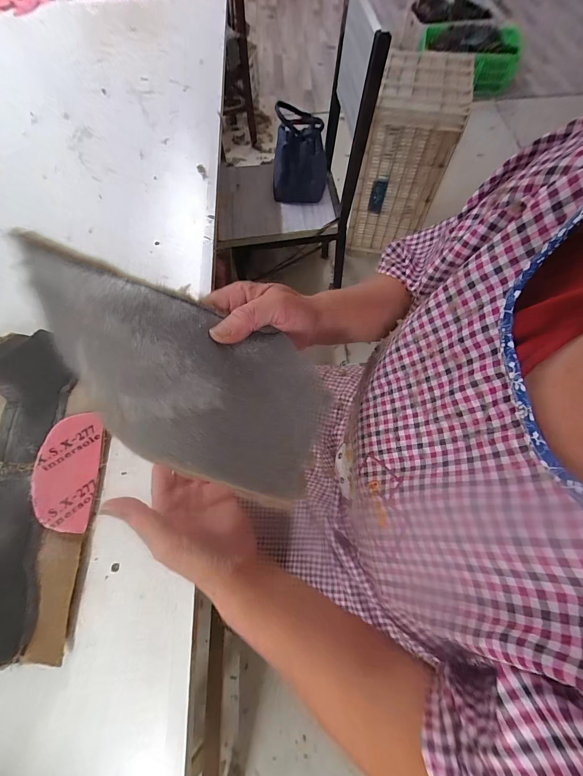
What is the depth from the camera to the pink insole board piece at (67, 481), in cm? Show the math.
Opposite edges: (79, 413), (59, 533)
True size across the view ≈ 14.1 cm
Size in the image = √((79 - 59)² + (533 - 413)²) = 122 px
Focal length ≈ 290 px
Depth = focal length × true size / size in the image = 290 × 14.1 / 122 = 33.5 cm
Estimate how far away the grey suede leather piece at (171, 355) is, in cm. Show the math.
Opposite edges: (28, 280), (331, 403)
True size across the view ≈ 24.4 cm
Size in the image = √((331 - 28)² + (403 - 280)²) = 327 px
Depth = focal length × true size / size in the image = 290 × 24.4 / 327 = 21.6 cm
